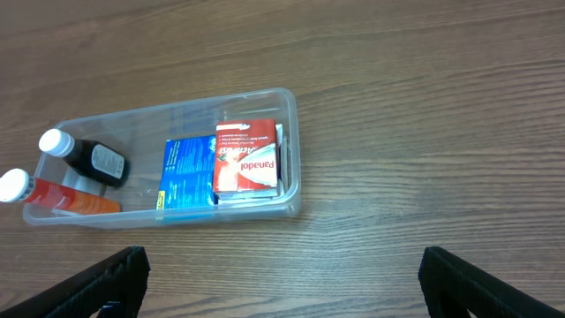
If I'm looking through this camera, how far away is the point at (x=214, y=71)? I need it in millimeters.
Around 483 mm
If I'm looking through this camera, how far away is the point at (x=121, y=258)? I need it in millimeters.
Around 82 mm
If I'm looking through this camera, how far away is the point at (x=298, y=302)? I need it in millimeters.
Around 321 mm
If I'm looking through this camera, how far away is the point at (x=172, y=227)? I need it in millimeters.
Around 387 mm
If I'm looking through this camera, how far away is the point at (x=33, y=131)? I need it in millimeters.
Around 517 mm
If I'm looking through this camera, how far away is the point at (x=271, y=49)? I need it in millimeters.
Around 477 mm
